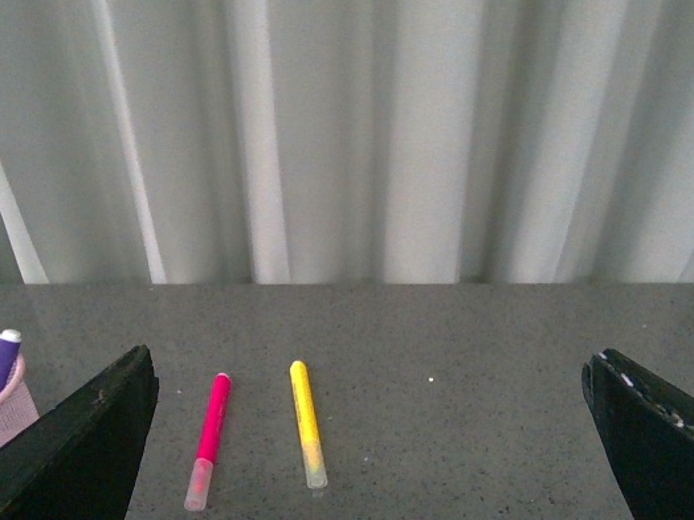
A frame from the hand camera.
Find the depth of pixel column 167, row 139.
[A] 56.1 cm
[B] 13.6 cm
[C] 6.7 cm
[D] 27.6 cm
[A]
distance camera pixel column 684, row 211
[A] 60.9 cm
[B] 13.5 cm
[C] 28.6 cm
[A]
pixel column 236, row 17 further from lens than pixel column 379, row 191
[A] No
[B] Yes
[A]
